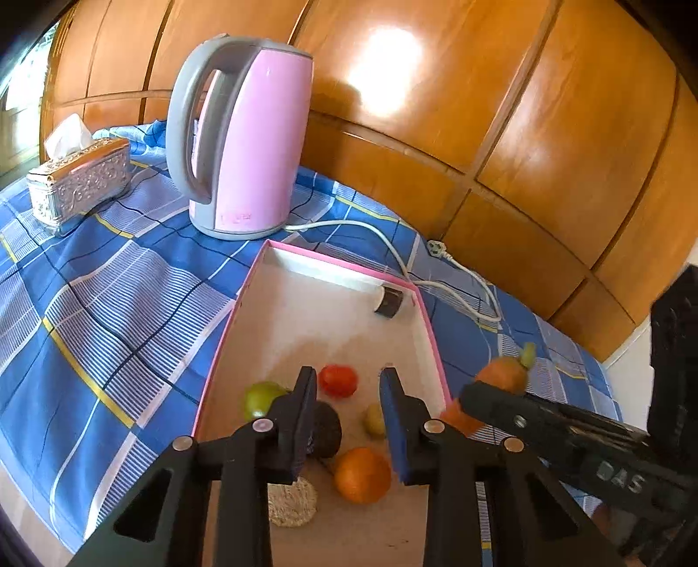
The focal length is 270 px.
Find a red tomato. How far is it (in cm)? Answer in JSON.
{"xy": [338, 380], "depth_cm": 20.3}
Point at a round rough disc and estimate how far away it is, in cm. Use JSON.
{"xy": [292, 504], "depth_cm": 11.6}
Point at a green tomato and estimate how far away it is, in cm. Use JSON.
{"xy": [260, 394], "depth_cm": 15.5}
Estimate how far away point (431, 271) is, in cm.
42.7
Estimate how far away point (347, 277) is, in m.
0.303
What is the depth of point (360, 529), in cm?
13.5
